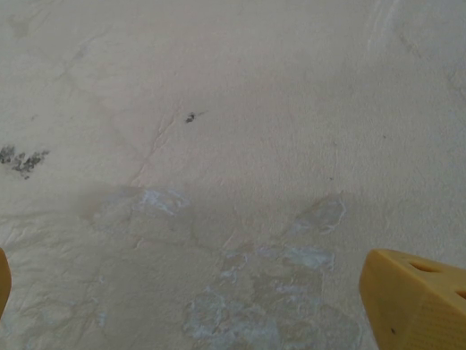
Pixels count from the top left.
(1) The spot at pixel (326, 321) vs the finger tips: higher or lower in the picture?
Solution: Lower
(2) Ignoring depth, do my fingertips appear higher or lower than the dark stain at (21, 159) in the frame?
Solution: Lower
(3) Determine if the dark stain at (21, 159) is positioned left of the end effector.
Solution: Yep
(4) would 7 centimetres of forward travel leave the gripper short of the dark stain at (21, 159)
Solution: Yep
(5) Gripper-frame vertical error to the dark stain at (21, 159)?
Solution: Down: 2.4 centimetres
